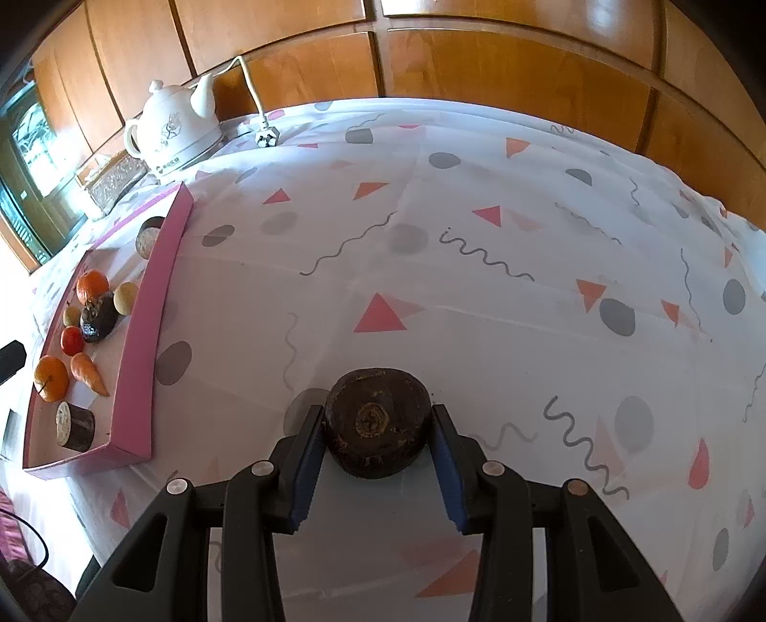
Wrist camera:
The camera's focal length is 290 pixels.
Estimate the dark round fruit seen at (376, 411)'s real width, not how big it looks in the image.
1.5 in wide.
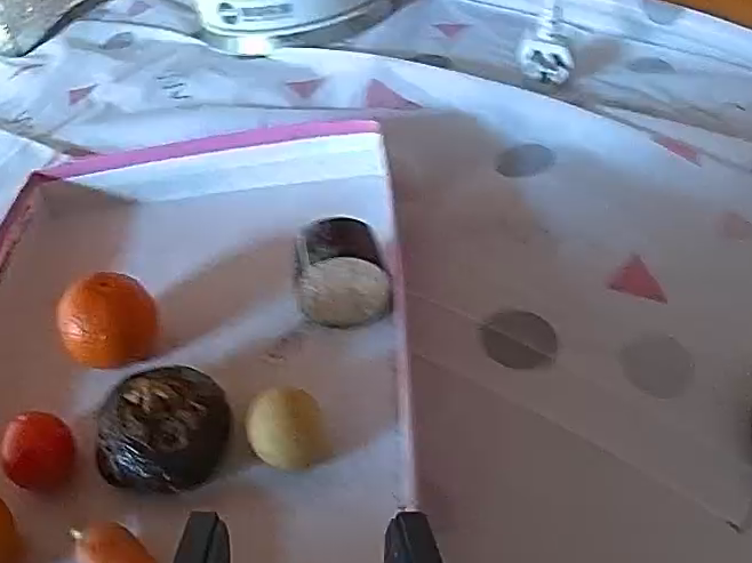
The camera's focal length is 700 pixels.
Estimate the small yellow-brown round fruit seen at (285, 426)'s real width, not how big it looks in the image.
1.0 in wide.
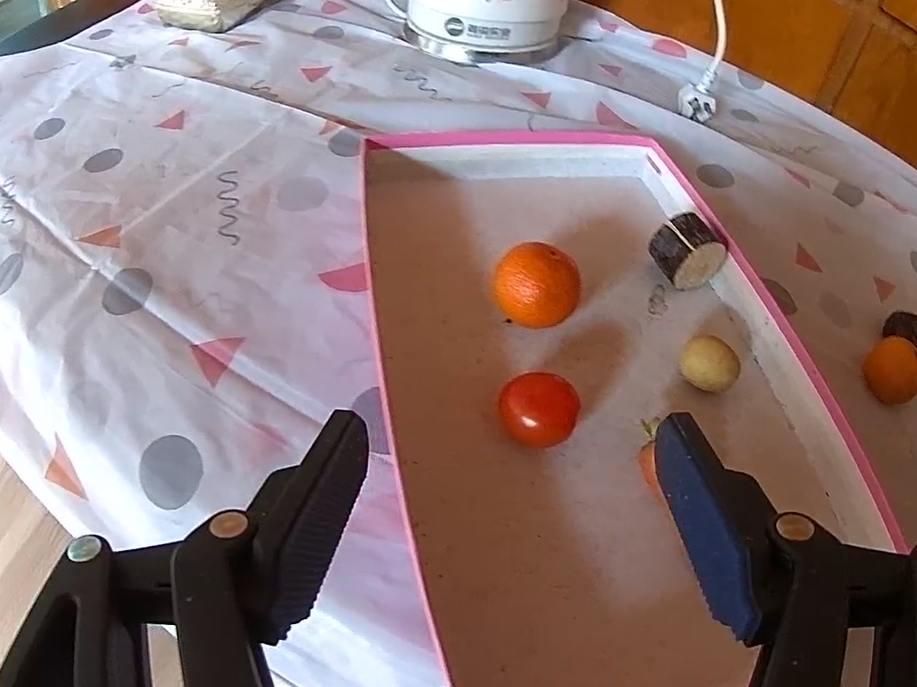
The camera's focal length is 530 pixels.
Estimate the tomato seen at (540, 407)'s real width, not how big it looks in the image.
1.2 in wide.
